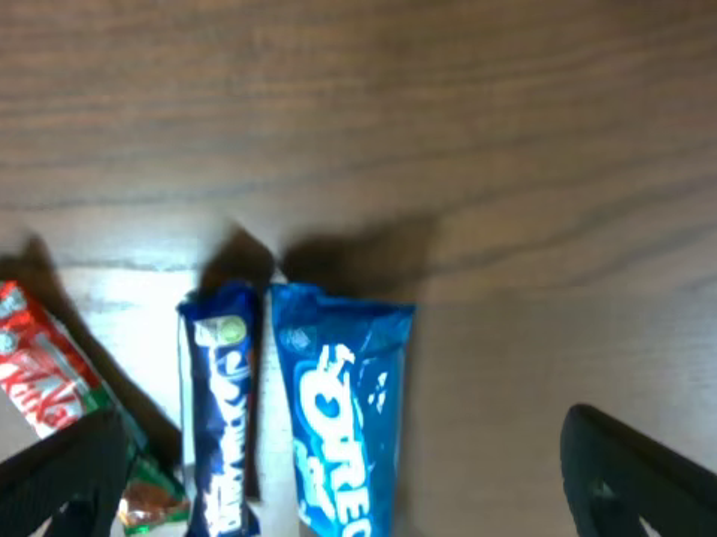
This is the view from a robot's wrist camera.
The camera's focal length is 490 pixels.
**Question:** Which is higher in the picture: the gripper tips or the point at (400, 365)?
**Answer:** the point at (400, 365)

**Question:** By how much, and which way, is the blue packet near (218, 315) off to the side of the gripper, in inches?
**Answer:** left 1.8 in

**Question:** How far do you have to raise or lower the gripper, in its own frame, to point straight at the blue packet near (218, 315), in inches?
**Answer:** down 0.9 in

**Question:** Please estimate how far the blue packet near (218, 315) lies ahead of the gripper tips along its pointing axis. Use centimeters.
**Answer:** approximately 9.1 cm

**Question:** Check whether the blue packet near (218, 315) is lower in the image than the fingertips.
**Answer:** no

